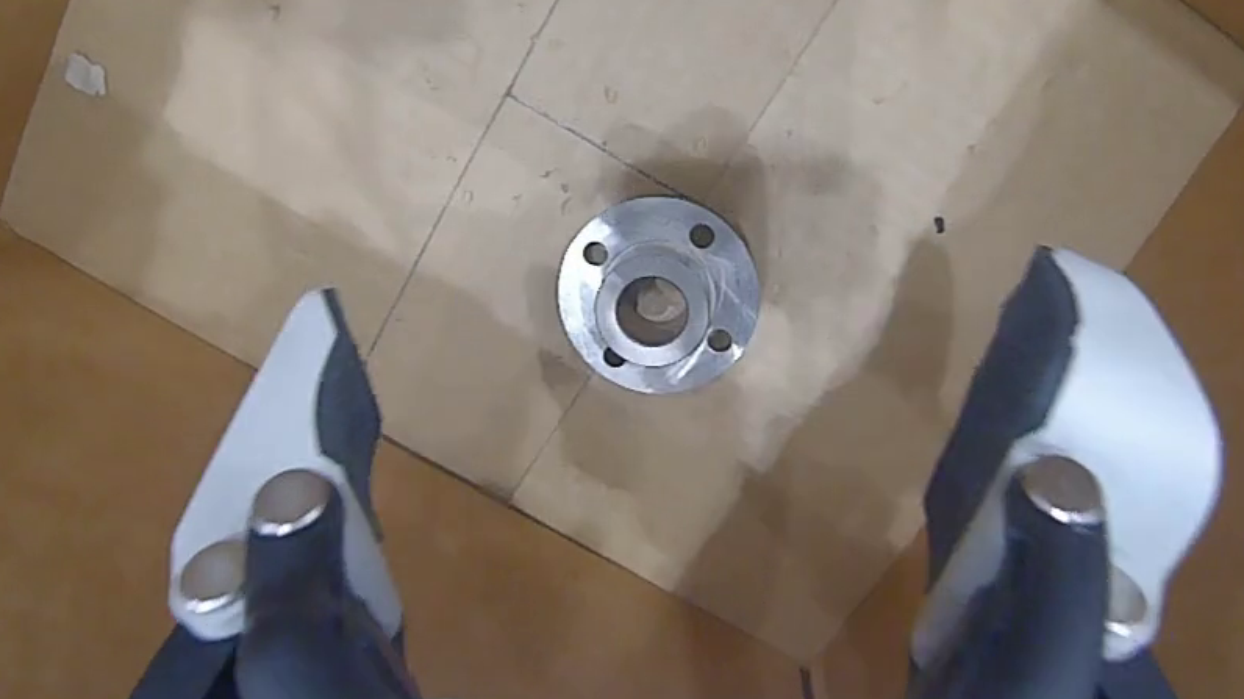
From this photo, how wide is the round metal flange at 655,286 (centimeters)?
Approximately 5.4 centimetres.

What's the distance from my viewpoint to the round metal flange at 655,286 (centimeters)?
Approximately 20.7 centimetres.

